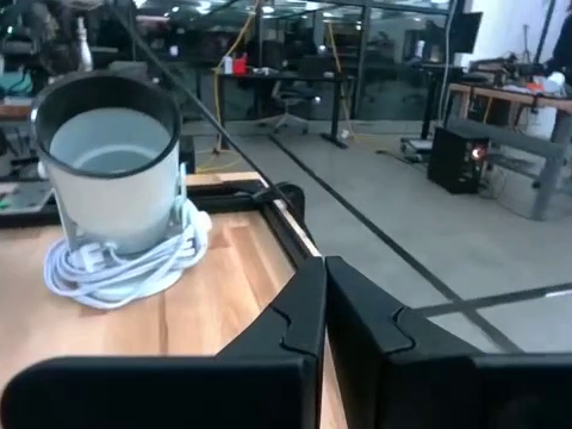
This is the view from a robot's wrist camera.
[request] Not the pixel distance, the real one: how far is the spot at pixel (x=527, y=204) from the spot at pixel (x=459, y=75)? I need it in centimetres. Format: JSON
[reply] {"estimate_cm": 129}
[request] Say whether the spot at pixel (x=527, y=204) sits closer to the lens than the spot at pixel (x=478, y=231) does. Format: JSON
[reply] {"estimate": false}
[request] The spot at pixel (x=286, y=87) and the spot at pixel (x=350, y=179): which of them is farther from the lens? Format: JSON
[reply] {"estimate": "spot at pixel (x=286, y=87)"}
[request] What is the distance between the camera and the spot at pixel (x=490, y=72)? I need it in centimetres. Format: JSON
[reply] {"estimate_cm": 324}
